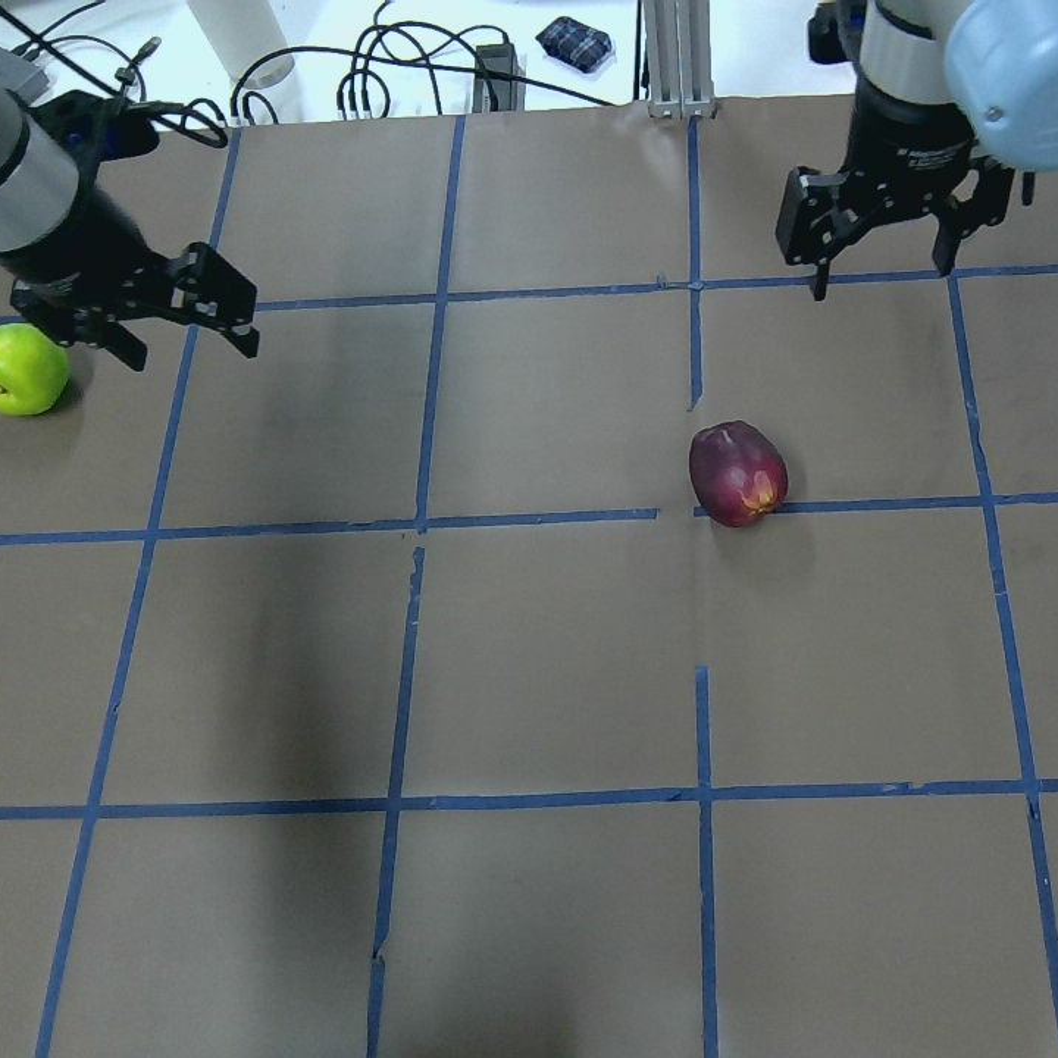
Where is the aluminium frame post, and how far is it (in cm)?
(678, 62), 100.0 cm
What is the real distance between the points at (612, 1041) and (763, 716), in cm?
25.5
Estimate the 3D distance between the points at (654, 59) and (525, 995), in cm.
83.8
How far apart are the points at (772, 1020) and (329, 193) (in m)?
0.88
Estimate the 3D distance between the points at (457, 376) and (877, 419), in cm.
38.7
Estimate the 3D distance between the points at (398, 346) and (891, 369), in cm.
46.3
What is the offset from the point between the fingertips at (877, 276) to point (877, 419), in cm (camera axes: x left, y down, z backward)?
-3.7, 8.1, -18.6
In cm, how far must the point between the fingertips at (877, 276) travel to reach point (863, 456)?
20.8
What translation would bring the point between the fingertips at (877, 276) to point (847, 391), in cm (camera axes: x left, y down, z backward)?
-1.2, 5.4, -20.3
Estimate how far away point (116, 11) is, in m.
1.30
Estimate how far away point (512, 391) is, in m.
0.95
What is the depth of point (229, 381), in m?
0.96
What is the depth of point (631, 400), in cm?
93.6
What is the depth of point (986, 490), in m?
0.88
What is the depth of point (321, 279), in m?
1.01
